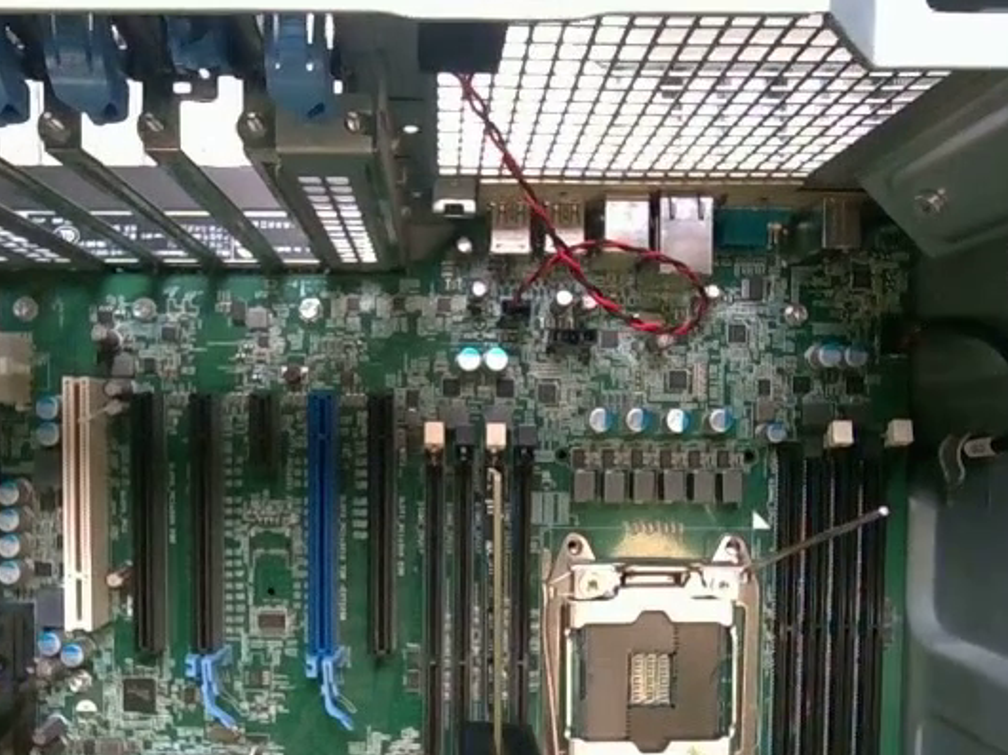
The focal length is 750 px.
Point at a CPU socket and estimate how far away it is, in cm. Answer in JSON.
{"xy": [653, 668], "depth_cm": 26.7}
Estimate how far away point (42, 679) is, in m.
0.264
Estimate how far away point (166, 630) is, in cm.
26.6
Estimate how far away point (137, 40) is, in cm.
14.5
